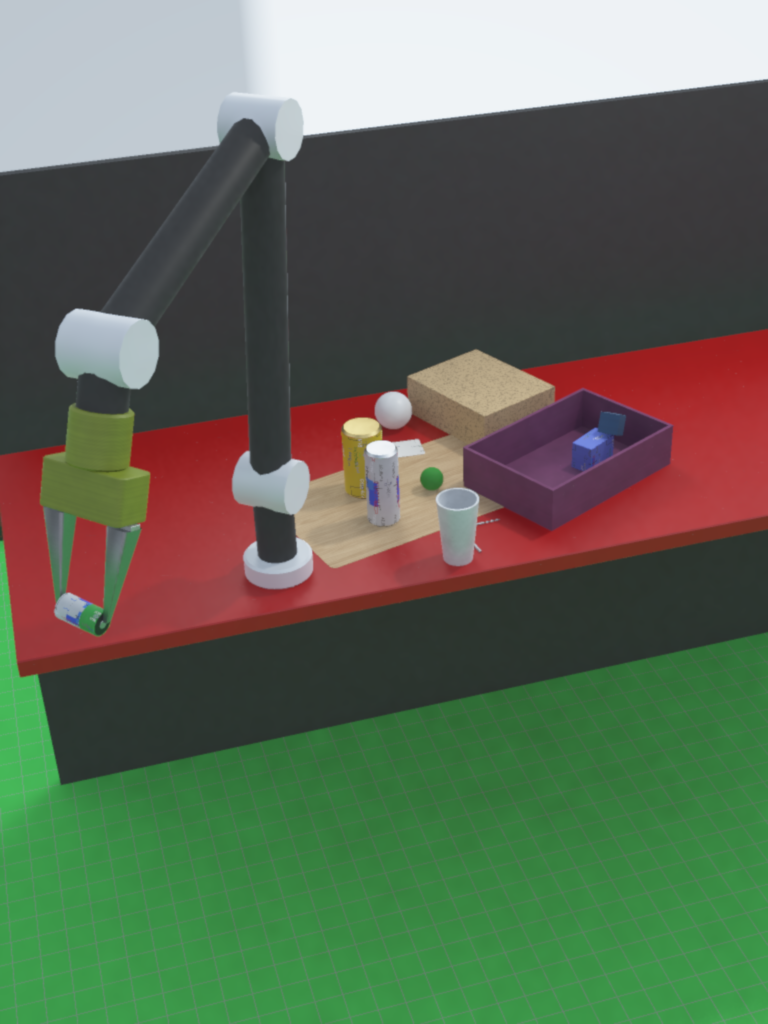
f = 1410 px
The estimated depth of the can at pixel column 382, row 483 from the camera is 7.3 feet.
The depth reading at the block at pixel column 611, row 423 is 7.8 feet.
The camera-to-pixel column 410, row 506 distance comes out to 7.6 feet.
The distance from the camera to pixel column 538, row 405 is 8.2 feet.
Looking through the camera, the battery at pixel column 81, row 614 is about 5.5 feet away.
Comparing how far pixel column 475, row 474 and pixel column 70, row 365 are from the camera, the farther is pixel column 475, row 474.
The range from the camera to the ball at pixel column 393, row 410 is 8.3 feet.
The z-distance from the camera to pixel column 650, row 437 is 7.7 feet.
